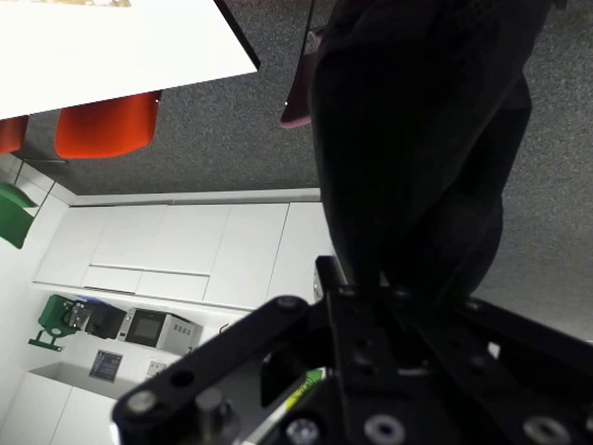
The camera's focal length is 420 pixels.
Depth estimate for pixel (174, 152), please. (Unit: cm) 271.5 cm
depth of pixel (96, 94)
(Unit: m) 1.026 m
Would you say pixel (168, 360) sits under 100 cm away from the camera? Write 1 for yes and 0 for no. 0
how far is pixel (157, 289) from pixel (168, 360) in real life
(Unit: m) 0.747 m
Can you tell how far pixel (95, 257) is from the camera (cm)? 324.2 cm
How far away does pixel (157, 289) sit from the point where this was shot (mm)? 2820 mm
